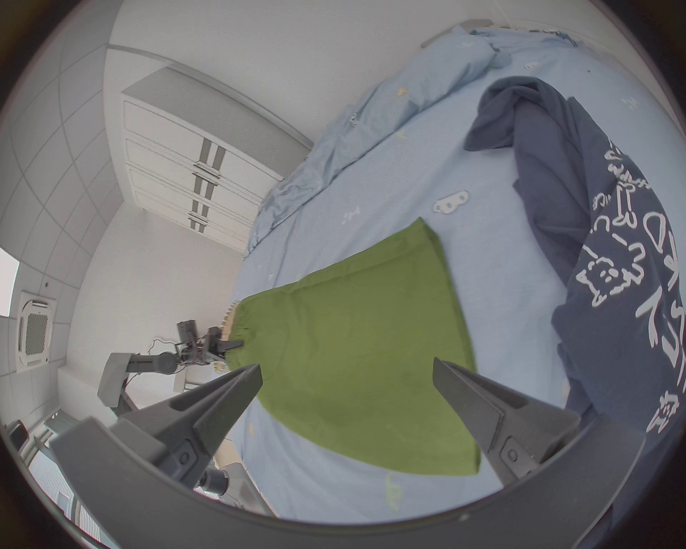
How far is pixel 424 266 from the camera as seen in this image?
0.689ft

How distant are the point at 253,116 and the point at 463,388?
1.85m

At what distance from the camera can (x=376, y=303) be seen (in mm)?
238

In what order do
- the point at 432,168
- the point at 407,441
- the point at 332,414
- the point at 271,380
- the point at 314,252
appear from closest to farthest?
the point at 407,441, the point at 332,414, the point at 432,168, the point at 271,380, the point at 314,252

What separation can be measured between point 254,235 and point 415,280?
1.04m

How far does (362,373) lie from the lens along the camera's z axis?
205mm

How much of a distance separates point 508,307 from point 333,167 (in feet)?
1.86

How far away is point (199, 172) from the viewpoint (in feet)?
3.77

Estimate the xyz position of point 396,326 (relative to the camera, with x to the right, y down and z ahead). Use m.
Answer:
(0.062, 0.059, 0.205)

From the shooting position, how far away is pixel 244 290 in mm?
912

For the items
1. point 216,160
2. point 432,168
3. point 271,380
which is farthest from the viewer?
point 216,160

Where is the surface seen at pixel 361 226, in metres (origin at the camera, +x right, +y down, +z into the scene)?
(0.036, -0.092, 0.344)

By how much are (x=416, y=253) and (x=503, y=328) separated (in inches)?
5.19

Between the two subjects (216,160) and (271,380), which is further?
(216,160)

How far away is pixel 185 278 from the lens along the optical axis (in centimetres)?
217.0

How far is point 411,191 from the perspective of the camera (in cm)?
27.4

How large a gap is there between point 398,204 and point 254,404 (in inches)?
22.85

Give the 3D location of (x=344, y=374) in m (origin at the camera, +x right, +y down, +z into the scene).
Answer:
(0.003, 0.127, 0.222)

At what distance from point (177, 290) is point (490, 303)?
3243 millimetres

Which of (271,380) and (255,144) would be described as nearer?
(271,380)

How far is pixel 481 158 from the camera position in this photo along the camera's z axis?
193 millimetres

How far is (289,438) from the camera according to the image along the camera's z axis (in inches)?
10.55

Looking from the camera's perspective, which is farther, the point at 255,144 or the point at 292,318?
the point at 255,144
